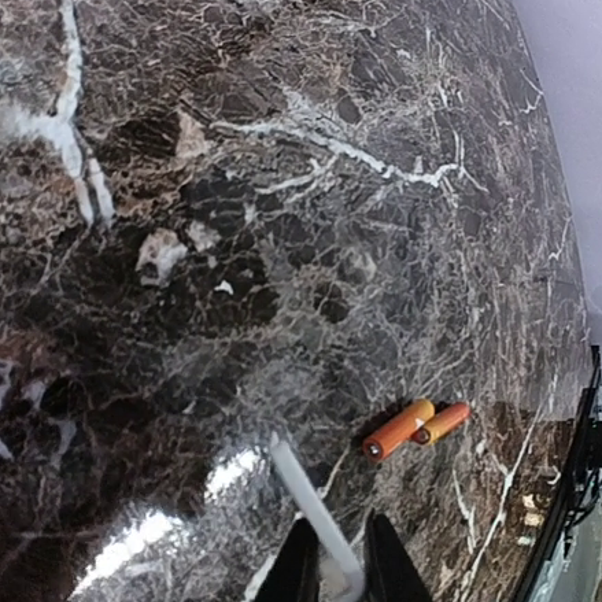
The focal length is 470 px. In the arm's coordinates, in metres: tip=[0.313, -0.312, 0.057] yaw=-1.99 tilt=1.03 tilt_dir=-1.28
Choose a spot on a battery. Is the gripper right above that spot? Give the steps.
Battery: pixel (377, 447)
Spot straight below the gripper: (216, 498)
Error right in the picture ≈ 0.069 m
Error up in the picture ≈ 0.007 m
Picture right, in the arm's axes = (cos(yaw), sin(yaw)) = (cos(-1.99), sin(-1.99)) = (-0.407, -0.913)
Picture up, in the arm's axes = (-sin(yaw), cos(yaw)) = (0.913, -0.407)
Move = error right × picture right + error up × picture up = 0.069 × (-0.407, -0.913) + 0.007 × (0.913, -0.407) = (-0.022, -0.066) m
New position = tip + move = (0.313, -0.312) + (-0.022, -0.066) = (0.291, -0.378) m
Length of the move = √((-0.022)² + (-0.066)²) = 0.070 m
Lined up (within 0.02 m)? 0.070 ≥ 0.02, so no
